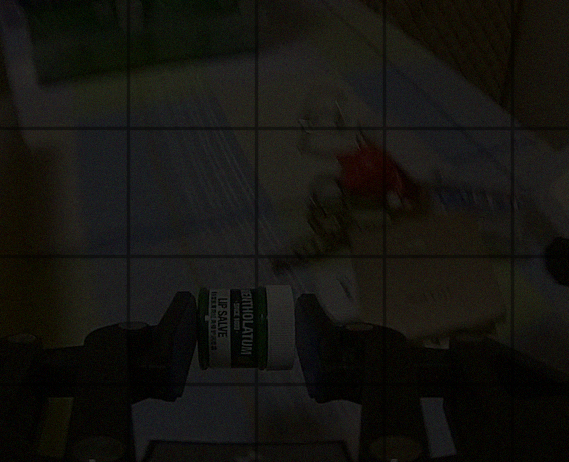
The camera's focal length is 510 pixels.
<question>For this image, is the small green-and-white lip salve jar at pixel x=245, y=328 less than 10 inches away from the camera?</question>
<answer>Yep.</answer>
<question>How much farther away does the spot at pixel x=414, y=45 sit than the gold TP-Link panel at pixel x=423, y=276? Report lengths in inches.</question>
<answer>12.7 inches.</answer>
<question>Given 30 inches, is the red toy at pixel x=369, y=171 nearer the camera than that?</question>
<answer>Yep.</answer>
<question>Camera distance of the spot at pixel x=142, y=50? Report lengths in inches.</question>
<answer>20.4 inches.</answer>
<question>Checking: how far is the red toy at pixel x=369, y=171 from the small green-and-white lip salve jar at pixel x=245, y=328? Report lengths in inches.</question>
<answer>10.3 inches.</answer>
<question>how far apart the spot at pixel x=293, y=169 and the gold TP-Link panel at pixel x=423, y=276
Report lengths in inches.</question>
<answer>6.6 inches.</answer>
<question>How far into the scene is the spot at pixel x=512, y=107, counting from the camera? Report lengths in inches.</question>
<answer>42.3 inches.</answer>
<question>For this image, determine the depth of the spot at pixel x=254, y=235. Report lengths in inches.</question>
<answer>14.8 inches.</answer>
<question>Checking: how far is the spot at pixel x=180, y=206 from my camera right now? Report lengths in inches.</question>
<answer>15.4 inches.</answer>
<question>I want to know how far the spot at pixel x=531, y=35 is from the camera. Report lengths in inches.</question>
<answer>37.4 inches.</answer>
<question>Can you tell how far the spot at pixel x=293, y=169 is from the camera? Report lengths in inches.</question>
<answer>17.0 inches.</answer>
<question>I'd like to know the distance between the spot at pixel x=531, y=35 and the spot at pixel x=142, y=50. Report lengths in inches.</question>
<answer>33.3 inches.</answer>
